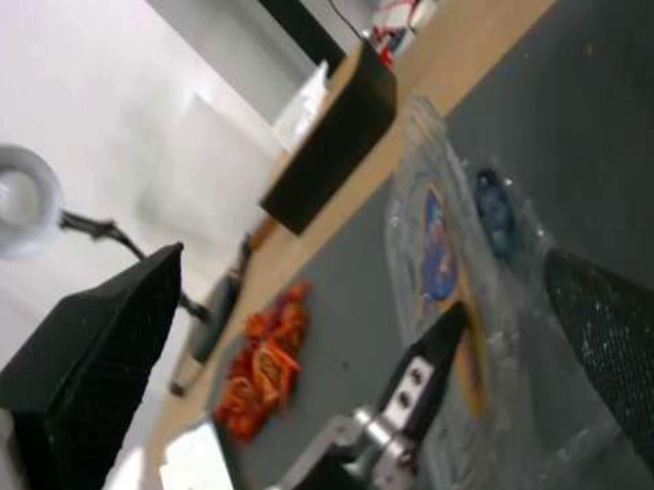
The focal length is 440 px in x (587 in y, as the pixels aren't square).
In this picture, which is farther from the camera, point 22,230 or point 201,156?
point 201,156

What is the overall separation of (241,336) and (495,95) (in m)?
0.48

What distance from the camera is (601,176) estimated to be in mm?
265

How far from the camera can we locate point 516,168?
1.092 ft

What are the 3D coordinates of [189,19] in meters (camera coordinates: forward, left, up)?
(0.769, 0.247, 0.304)

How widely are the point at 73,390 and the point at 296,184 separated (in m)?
0.58

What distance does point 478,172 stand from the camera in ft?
1.22

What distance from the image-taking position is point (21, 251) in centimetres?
61.9

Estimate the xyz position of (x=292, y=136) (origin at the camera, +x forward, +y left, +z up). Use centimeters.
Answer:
(65.1, 5.3, 12.2)

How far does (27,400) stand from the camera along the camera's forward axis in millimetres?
68

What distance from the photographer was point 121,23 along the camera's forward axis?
731mm

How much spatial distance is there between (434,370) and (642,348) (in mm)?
111

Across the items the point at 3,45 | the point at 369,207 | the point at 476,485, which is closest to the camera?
the point at 476,485

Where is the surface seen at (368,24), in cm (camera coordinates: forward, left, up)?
(118.3, -11.3, 45.4)

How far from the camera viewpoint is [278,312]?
0.56m

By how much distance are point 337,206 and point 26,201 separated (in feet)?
1.48

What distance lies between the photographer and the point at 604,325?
0.10m

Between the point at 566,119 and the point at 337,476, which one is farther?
the point at 566,119

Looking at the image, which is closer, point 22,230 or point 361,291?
point 361,291

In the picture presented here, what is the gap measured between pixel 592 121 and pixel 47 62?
87.4cm

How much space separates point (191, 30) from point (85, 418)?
778 mm

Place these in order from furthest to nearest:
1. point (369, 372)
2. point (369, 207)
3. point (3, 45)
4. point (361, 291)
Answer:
1. point (3, 45)
2. point (369, 207)
3. point (361, 291)
4. point (369, 372)

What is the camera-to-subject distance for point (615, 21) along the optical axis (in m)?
0.31
